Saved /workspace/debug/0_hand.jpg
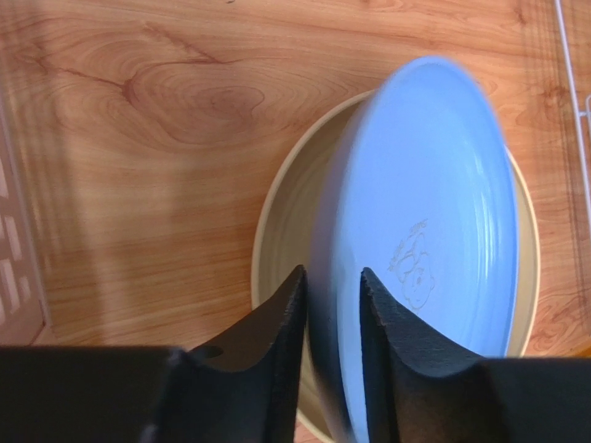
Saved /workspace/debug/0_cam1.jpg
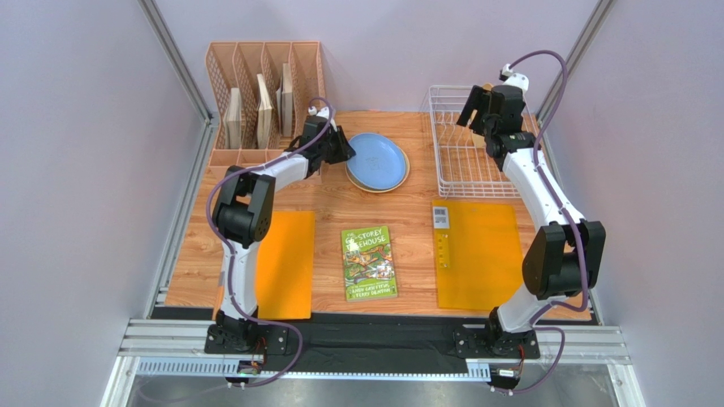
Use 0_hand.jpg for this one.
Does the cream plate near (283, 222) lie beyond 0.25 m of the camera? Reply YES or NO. NO
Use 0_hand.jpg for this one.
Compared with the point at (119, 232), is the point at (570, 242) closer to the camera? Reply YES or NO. NO
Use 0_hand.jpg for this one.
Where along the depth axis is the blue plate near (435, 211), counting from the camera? 0.204 m
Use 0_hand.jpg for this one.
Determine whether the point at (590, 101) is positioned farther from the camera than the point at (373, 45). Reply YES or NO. YES
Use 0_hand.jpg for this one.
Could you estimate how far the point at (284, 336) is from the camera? 0.087 m
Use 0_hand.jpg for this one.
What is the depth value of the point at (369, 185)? 0.169 m
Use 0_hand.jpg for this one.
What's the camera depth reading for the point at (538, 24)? 0.303 m
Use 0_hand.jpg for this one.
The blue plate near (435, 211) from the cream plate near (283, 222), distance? 0.080 m
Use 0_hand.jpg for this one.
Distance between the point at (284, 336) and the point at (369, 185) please 0.098 m
